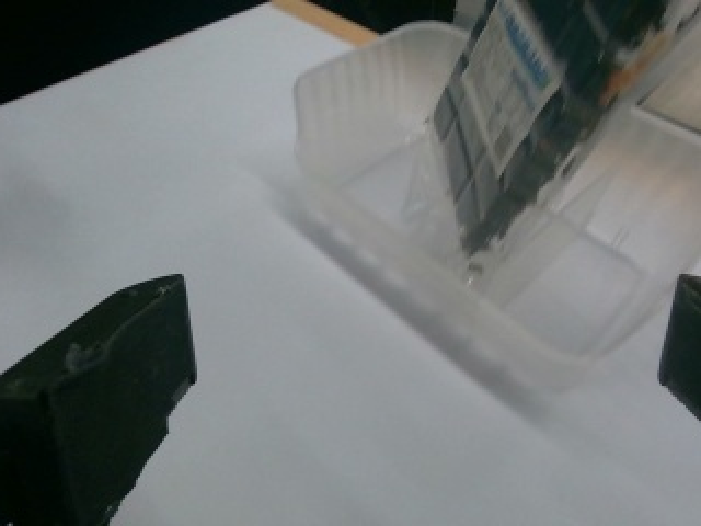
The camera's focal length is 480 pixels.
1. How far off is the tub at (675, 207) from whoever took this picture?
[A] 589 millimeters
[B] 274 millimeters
B
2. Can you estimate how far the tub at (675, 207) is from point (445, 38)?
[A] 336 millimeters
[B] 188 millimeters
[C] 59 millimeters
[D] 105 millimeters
B
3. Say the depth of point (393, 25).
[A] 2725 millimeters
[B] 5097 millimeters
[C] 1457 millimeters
C
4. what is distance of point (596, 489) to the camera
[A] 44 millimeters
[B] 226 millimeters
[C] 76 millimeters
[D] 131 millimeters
B
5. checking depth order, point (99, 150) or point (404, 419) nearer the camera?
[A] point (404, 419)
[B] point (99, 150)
A
